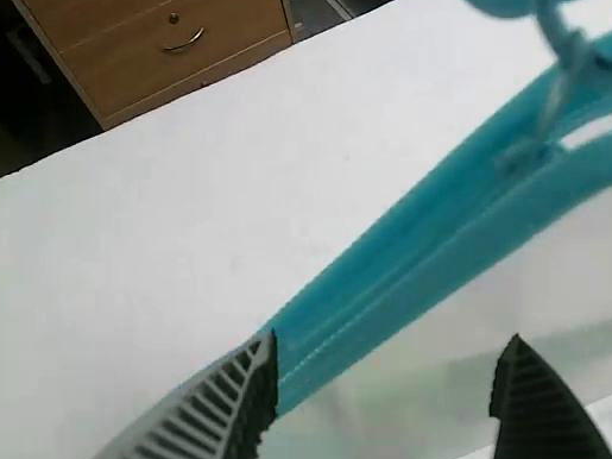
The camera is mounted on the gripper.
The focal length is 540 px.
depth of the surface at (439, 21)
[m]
Approximately 0.368m.
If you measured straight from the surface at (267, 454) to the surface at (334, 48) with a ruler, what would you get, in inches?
Approximately 10.2in.
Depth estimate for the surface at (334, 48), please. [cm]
Approximately 37.0cm.
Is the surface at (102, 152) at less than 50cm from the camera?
Yes.
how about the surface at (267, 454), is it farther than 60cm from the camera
No.
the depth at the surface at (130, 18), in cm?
Approximately 105.3cm.
